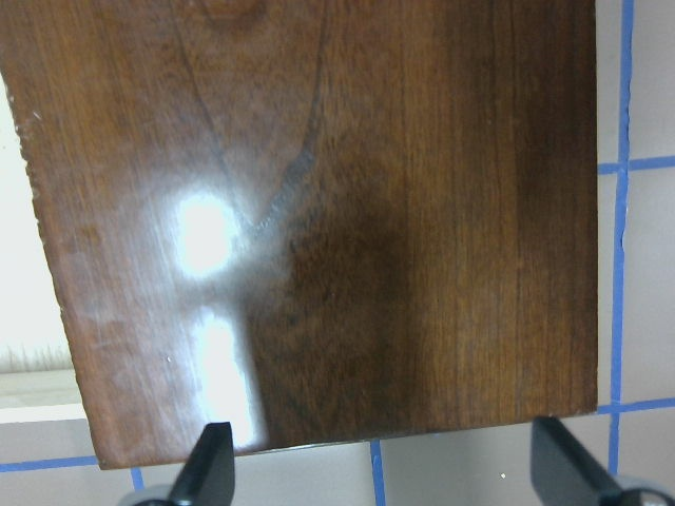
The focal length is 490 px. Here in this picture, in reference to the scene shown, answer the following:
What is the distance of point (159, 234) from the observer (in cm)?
22.8

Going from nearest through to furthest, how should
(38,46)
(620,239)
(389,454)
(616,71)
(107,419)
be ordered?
(38,46) → (107,419) → (616,71) → (620,239) → (389,454)

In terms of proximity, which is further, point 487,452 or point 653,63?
point 487,452

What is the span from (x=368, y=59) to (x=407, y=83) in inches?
0.79

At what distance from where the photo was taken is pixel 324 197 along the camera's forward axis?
22.6 centimetres

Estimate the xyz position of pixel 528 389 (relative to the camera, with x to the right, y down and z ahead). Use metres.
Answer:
(0.097, 0.069, 0.251)

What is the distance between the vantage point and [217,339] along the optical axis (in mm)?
241

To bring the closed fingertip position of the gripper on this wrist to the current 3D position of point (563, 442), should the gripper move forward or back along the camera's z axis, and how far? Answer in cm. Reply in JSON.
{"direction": "back", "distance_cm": 3.4}

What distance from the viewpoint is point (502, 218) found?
23.1cm

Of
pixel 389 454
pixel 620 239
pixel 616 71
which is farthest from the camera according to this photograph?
pixel 389 454

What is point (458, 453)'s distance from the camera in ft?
1.626

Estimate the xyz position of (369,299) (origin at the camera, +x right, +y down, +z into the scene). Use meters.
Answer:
(0.014, 0.022, 0.238)

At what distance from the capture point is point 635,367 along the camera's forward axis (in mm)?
491

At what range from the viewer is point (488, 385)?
0.251 m

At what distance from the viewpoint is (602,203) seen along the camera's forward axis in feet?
1.483

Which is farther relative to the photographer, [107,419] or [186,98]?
[107,419]

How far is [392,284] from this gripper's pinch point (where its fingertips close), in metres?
0.089

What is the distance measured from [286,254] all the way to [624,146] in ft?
1.199

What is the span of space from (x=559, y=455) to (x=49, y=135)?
0.763ft

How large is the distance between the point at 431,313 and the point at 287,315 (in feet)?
0.233

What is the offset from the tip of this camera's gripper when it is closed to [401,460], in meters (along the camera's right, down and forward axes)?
(0.049, 0.150, 0.335)

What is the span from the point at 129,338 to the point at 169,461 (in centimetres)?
7.0

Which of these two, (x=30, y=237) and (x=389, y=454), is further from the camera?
(x=389, y=454)

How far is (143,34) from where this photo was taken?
0.686ft

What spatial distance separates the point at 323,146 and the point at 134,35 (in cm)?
9.3

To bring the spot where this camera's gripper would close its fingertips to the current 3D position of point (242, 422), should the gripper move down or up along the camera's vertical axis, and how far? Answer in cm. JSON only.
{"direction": "down", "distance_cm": 2.9}

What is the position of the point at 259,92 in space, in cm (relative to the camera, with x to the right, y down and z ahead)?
(-3.5, -7.2, 21.5)
